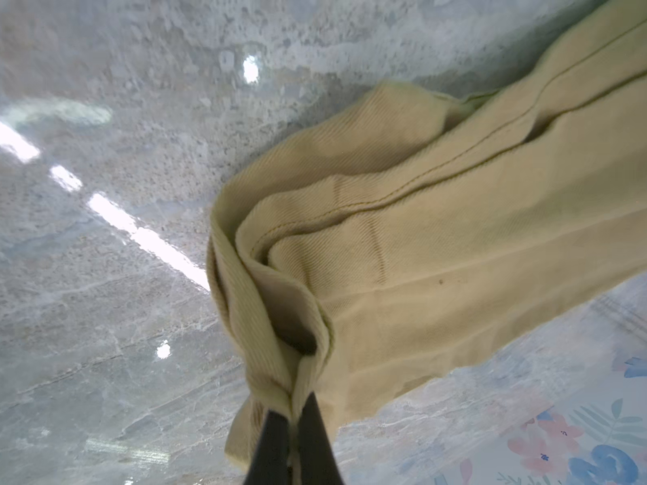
Tell me how far into the scene pixel <264, 50> sits, measured from the camera.
1) 5.4 centimeters 2) 9.8 centimeters
2)
What is the distance between the camera and pixel <220, 377>?
1) 18.5 centimeters 2) 9.0 centimeters
1)
Which lies at a shorter distance from the camera: pixel <382, 98> or pixel <540, 167>?
1) pixel <382, 98> 2) pixel <540, 167>
1)
In terms of distance to the camera, which is greater: pixel <575, 124> or pixel <306, 150>?
1) pixel <306, 150> 2) pixel <575, 124>
2)
Estimate the distance from the camera to pixel <331, 41>.
1) 48.5 centimeters 2) 4.9 centimeters 3) 10.5 centimeters 4) 22.6 centimeters
3)
how far apart pixel <306, 150> and pixel <220, 377>
1) 31.5 centimeters 2) 15.9 centimeters
2)
